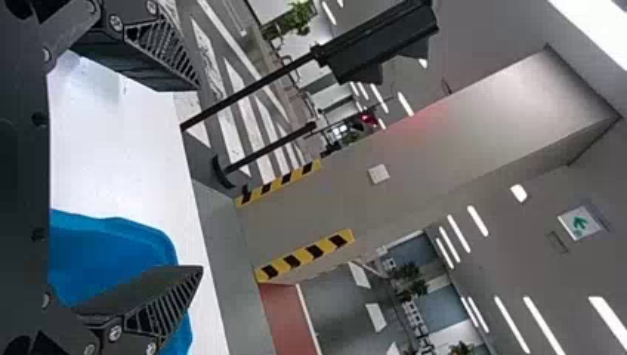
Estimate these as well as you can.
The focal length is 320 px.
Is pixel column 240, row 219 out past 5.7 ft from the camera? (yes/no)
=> yes
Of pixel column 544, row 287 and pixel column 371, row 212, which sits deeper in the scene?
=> pixel column 544, row 287
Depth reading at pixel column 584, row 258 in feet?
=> 10.5
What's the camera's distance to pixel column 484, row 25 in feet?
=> 9.9
